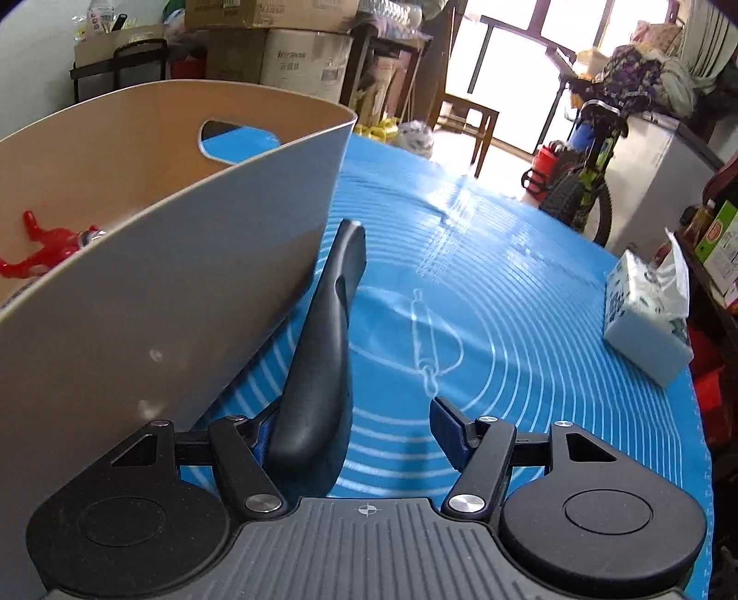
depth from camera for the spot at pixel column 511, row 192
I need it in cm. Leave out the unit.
180.3

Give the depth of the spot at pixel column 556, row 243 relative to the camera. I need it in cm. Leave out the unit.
37.5

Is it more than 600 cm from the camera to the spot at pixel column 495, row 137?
No.

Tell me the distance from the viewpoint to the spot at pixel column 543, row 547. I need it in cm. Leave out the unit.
4.2

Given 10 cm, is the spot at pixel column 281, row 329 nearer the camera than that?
No.

